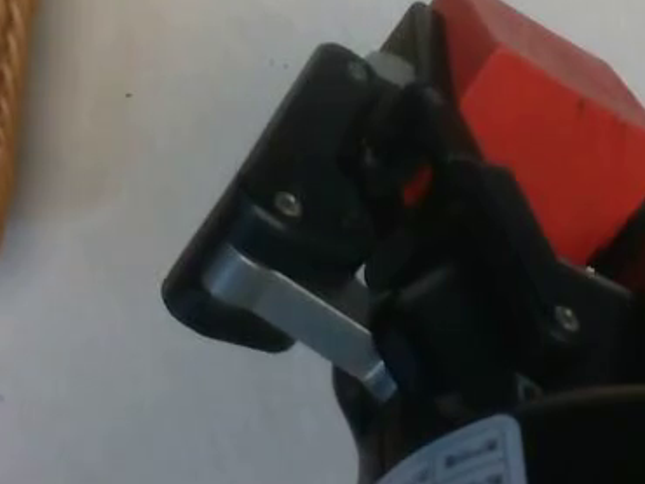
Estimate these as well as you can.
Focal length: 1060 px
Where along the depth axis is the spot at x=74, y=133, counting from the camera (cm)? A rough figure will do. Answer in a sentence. The distance from the camera to the spot at x=74, y=133 is 50 cm.
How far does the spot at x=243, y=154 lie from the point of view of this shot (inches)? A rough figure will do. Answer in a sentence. The range from the camera to the spot at x=243, y=154 is 20 in.
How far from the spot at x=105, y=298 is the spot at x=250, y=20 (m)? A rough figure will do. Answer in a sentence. The direct distance between the spot at x=250, y=20 and the spot at x=105, y=298 works out to 0.16 m.
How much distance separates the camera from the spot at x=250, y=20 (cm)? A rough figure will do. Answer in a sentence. The spot at x=250, y=20 is at a depth of 47 cm.
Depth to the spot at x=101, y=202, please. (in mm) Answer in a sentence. The camera sees the spot at x=101, y=202 at a depth of 511 mm.
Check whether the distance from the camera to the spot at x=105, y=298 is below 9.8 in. No.
